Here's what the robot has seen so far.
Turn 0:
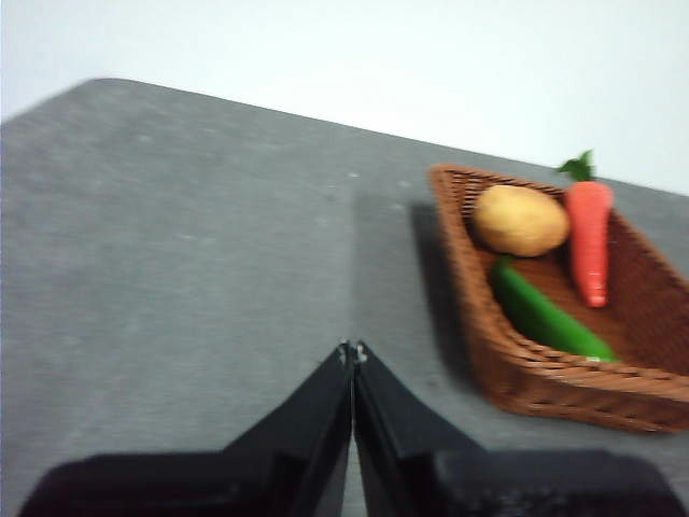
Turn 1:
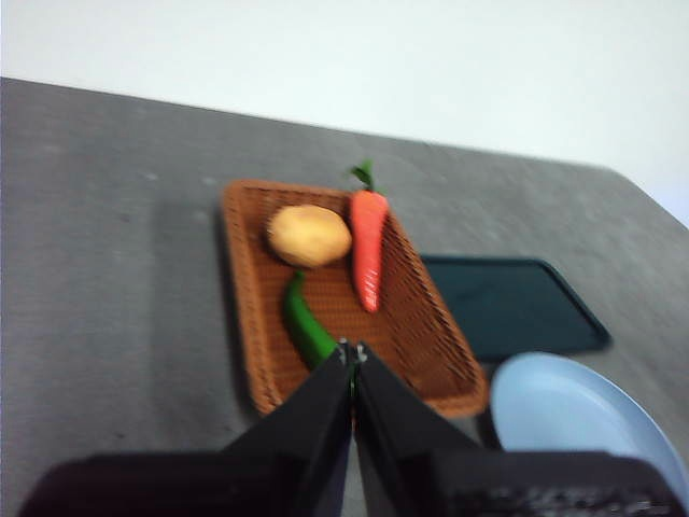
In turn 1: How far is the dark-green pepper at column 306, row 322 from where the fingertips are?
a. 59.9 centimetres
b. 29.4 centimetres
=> b
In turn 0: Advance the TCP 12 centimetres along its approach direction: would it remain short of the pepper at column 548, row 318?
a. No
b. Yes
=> b
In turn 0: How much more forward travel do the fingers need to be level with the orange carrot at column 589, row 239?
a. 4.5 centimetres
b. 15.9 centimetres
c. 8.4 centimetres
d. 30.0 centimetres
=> d
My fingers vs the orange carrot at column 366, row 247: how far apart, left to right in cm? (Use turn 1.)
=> 1.5 centimetres right
